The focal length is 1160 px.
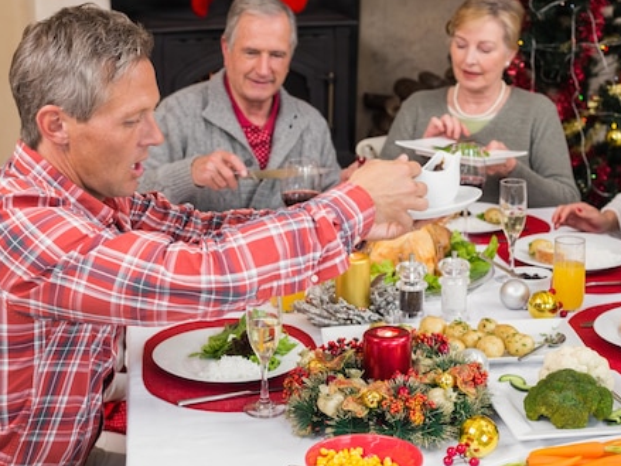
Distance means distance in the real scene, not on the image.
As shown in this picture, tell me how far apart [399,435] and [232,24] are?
5.73 feet

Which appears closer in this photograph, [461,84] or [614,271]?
[614,271]

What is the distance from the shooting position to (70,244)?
1634mm

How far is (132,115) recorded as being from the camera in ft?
5.82

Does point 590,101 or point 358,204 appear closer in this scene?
point 358,204

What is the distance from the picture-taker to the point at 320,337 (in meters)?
2.15

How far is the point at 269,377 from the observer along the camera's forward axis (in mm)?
1914

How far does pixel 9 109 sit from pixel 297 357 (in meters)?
3.46

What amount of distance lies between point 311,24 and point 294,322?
3016 mm

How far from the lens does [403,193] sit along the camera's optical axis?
183 cm

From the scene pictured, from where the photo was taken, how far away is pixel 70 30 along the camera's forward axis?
68.3 inches

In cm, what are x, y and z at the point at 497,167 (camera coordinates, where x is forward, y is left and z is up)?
(312, -50, 18)

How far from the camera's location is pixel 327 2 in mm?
5414

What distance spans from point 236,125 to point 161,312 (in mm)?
1561

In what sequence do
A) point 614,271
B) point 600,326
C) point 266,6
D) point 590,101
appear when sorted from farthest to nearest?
point 590,101
point 266,6
point 614,271
point 600,326

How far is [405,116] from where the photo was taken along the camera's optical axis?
3.50 m

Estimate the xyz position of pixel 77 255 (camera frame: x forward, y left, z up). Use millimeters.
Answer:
(1618, 326, -32)

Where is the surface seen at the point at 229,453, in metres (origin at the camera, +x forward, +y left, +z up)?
(1.69, 0.12, -0.32)

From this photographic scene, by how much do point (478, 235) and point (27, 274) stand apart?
1467mm

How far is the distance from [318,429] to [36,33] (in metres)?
0.73

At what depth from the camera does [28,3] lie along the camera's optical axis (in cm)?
466

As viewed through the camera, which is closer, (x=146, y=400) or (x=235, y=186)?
(x=146, y=400)

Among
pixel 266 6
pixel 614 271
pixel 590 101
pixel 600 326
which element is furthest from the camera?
pixel 590 101
